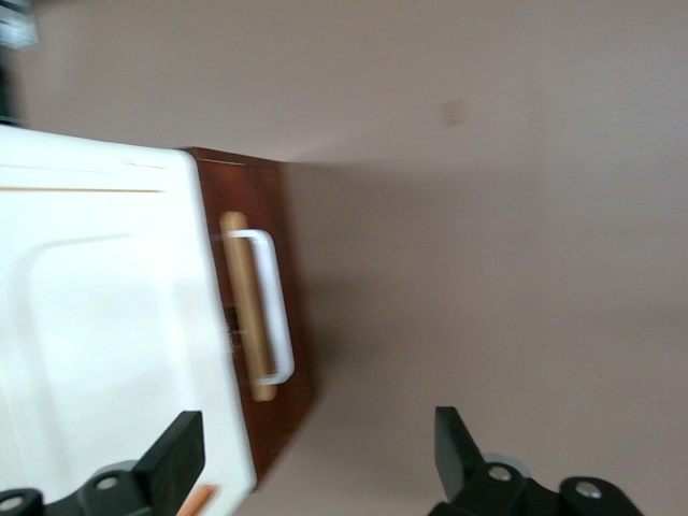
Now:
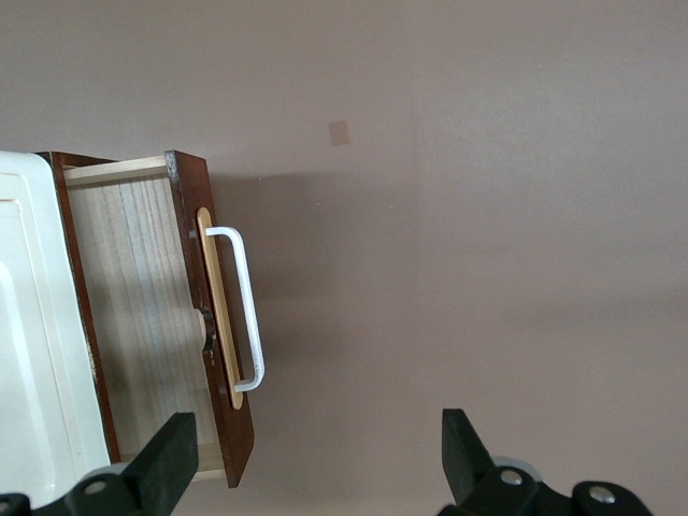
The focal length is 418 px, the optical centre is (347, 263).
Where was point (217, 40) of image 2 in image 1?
[327, 32]
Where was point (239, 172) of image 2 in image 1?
[349, 161]
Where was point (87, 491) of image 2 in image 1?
on the gripper
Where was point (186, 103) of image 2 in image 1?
[299, 97]
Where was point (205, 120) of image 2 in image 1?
[317, 112]
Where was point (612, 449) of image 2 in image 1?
out of view
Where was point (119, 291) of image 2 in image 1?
[247, 277]
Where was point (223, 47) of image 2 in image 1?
[332, 39]
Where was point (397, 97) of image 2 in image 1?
[515, 69]
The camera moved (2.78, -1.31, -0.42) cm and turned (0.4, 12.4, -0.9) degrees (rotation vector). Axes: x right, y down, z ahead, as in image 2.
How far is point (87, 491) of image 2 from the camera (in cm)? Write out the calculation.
In image 1: it moves with the camera, so can't triangulate
Depth: about 9.9 cm
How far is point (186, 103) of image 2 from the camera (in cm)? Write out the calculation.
In image 1: (299, 97)
Lens distortion: small
With the camera's turn undone = (299, 97) rotated by (-0.4, -12.4, 0.9) degrees = (207, 91)
Parallax in x = 207 - 186 = 21 px
Pixels from centre = 207 - 347 = -140 px
Depth = (focal length * move right - pixels from centre * move ahead) / parallax = (418 * 2.78 - (-140) * (-0.42)) / 21 = (1162.04 - 58.8) / 21 = 1103.24 / 21 = 52.5 cm
